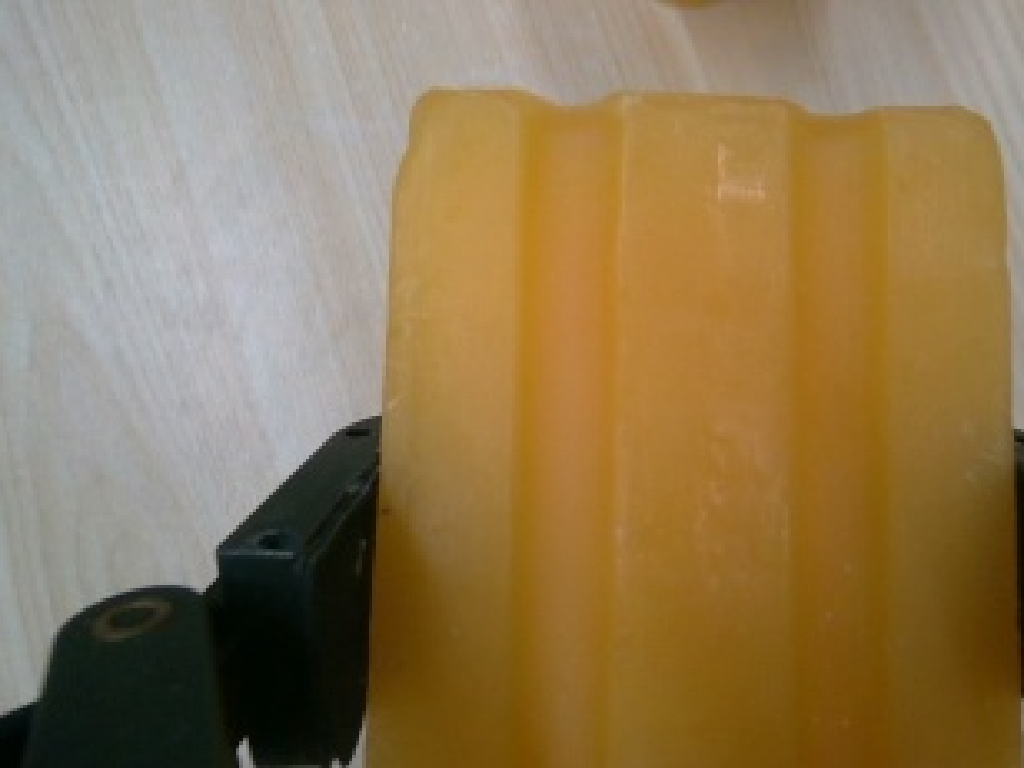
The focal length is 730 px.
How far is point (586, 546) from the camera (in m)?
0.073
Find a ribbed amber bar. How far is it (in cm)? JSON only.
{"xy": [696, 450], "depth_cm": 7.3}
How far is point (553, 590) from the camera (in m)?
0.073
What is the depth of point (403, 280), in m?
0.077
